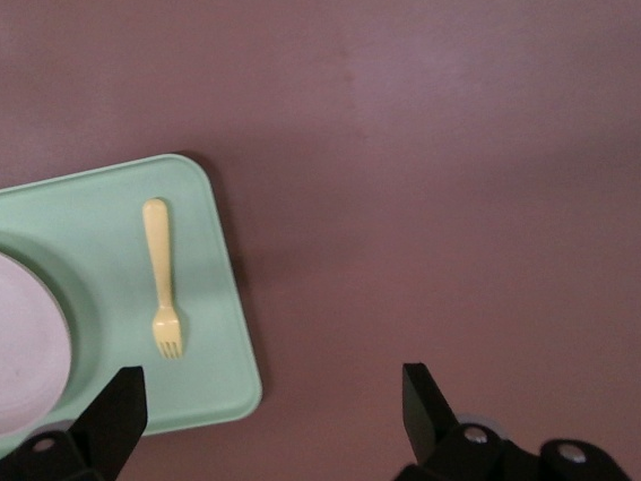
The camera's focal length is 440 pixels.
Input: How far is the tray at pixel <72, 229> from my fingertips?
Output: 30.9 centimeters
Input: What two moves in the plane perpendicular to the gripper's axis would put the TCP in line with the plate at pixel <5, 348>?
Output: left 27.5 centimeters, down 10.1 centimeters
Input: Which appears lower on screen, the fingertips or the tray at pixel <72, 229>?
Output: the fingertips
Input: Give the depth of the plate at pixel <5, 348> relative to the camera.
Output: 41.8 centimeters
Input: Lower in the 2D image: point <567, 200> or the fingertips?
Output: the fingertips
